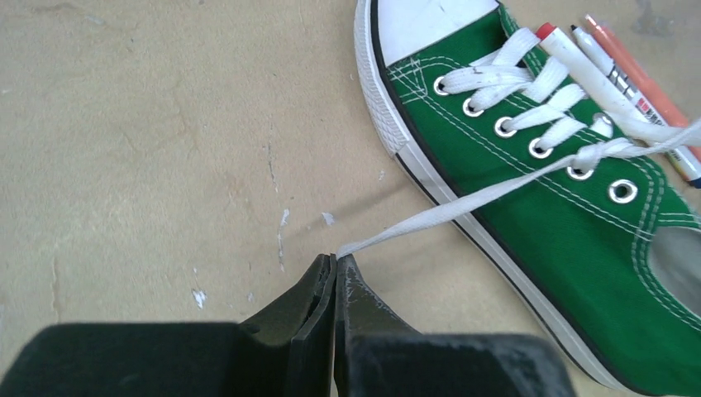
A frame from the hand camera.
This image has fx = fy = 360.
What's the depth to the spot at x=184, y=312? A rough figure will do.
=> Looks like 16 cm.
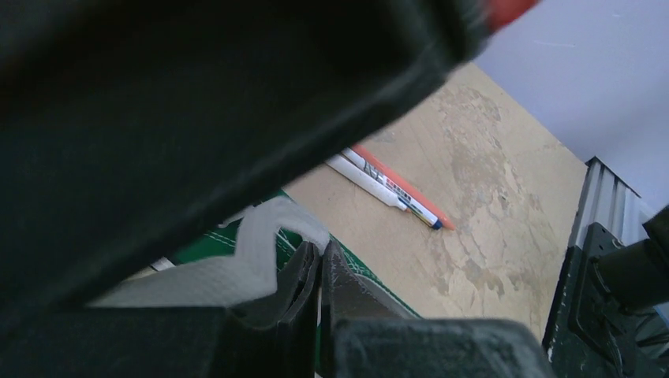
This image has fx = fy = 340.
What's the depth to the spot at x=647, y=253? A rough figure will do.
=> Looks like 34 cm.
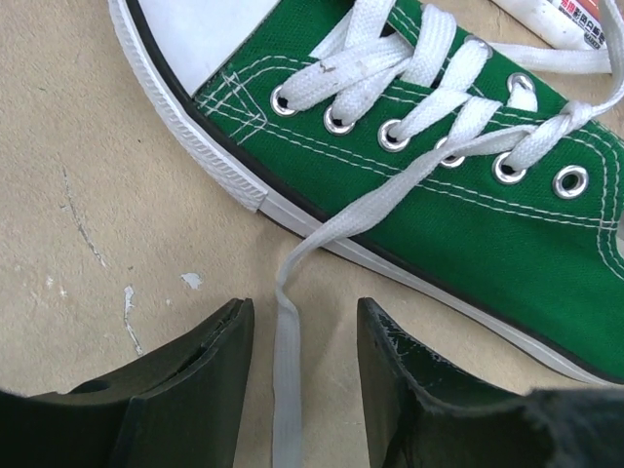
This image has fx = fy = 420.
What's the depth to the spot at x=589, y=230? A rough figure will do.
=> Looks like 12 cm.
